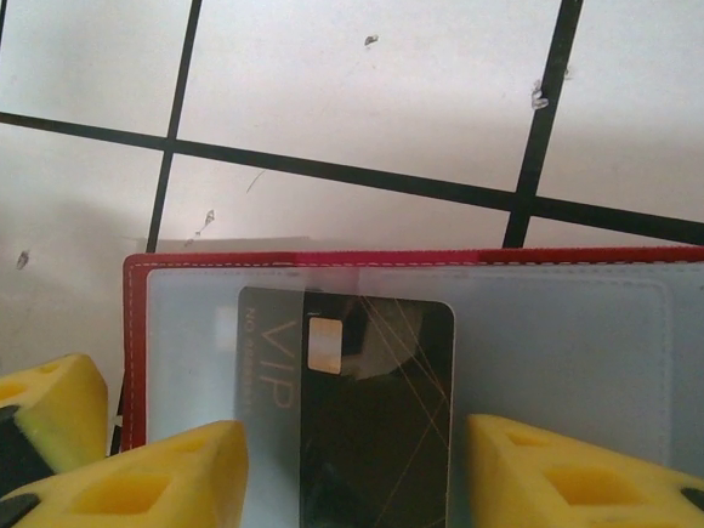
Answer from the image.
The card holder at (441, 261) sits 3.9 in from the camera.
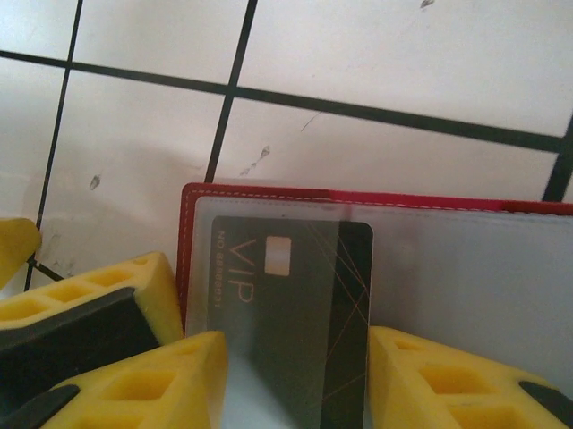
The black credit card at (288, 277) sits 4.0 in from the camera.
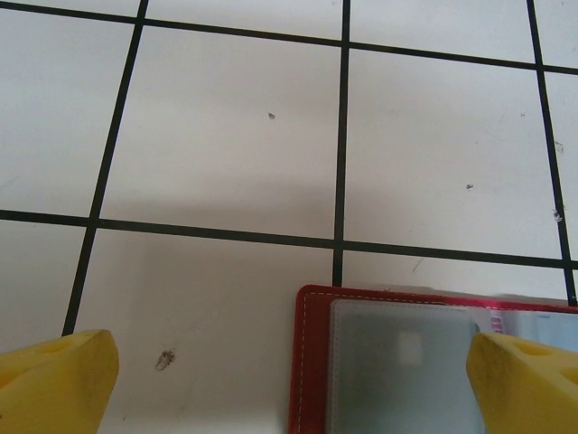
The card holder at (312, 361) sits 5.3 in from the camera.
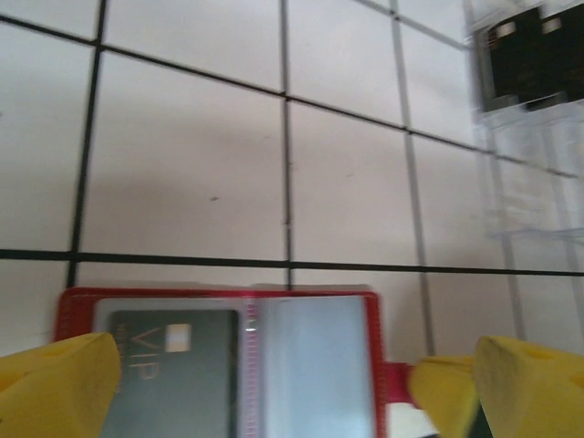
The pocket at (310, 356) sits 7.3 in from the camera.
